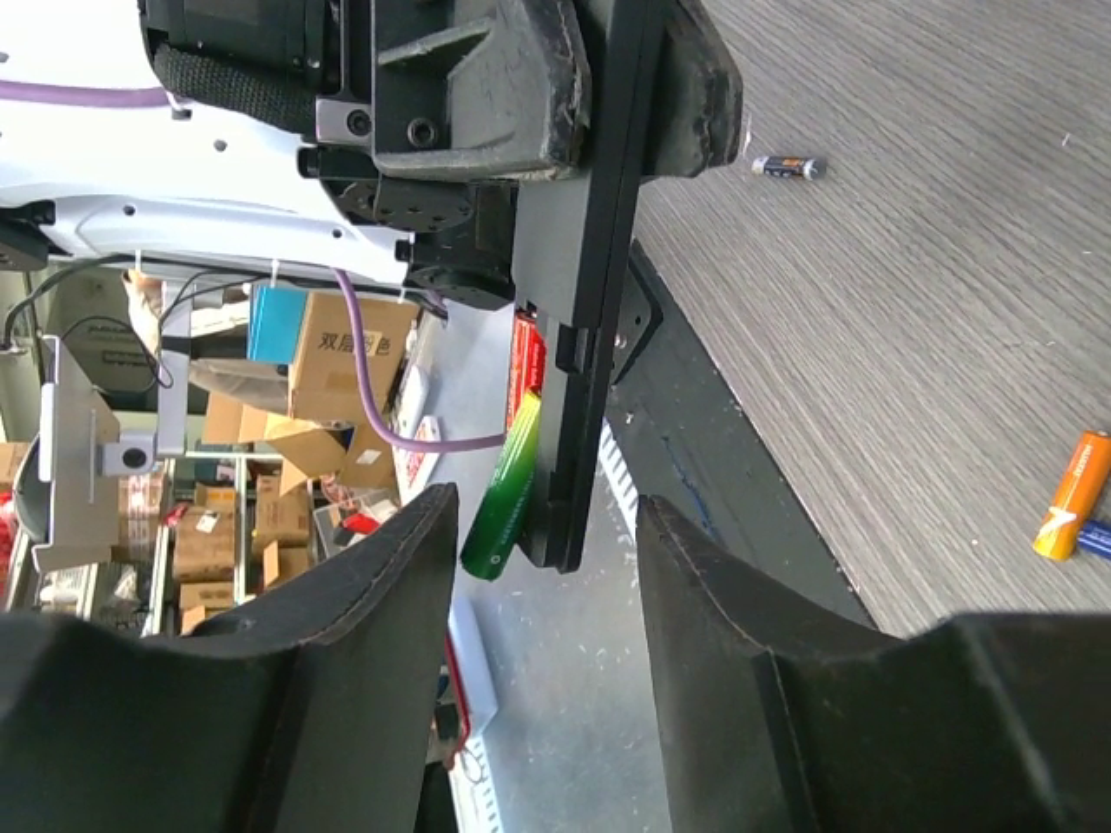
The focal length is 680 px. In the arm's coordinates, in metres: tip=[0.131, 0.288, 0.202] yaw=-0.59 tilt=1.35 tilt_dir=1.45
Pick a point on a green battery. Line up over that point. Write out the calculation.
Green battery: at (495, 530)
Spot straight below the gripper: (1030, 516)
Error right in the image ≈ 0.005 m, ignoring height (the point only appears left of the landing spot because of the viewpoint)
Error up in the image ≈ -0.007 m
Image right, in the arm's axes = (cos(yaw), sin(yaw)) = (cos(-0.59), sin(-0.59)) = (0.831, -0.556)
Image up, in the arm's axes = (-sin(yaw), cos(yaw)) = (0.556, 0.831)
Move = error right × image right + error up × image up = 0.005 × (0.831, -0.556) + (-0.007) × (0.556, 0.831) = (0.000, -0.009) m
Goal = tip + move = (0.131, 0.288) + (0.000, -0.009) = (0.131, 0.279) m
Distance to move = √(0.000² + (-0.009)²) = 0.009 m
Lined up before moving (within 0.02 m)? 0.009 < 0.02, so yes
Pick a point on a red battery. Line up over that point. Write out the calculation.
Red battery: at (526, 360)
Spot straight below the gripper: (1030, 516)
Error right in the image ≈ 0.012 m, ignoring height (the point only appears left of the landing spot because of the viewpoint)
Error up in the image ≈ 0.026 m
Image right, in the arm's axes = (cos(yaw), sin(yaw)) = (cos(-0.59), sin(-0.59)) = (0.831, -0.556)
Image up, in the arm's axes = (-sin(yaw), cos(yaw)) = (0.556, 0.831)
Move = error right × image right + error up × image up = 0.012 × (0.831, -0.556) + 0.026 × (0.556, 0.831) = (0.024, 0.015) m
Goal = tip + move = (0.131, 0.288) + (0.024, 0.015) = (0.155, 0.303) m
Distance to move = √(0.024² + 0.015²) = 0.028 m
Lined up before moving (within 0.02 m)? 0.028 ≥ 0.02, so no
